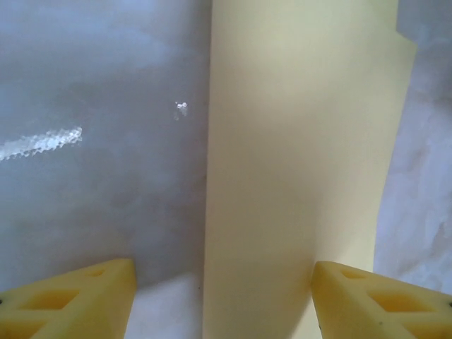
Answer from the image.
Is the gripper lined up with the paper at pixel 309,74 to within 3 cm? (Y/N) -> N
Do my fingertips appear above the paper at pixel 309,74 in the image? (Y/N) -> N
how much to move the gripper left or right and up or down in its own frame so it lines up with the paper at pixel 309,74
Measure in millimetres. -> right by 27 mm, up by 61 mm
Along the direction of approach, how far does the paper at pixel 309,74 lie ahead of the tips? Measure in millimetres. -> 24 mm
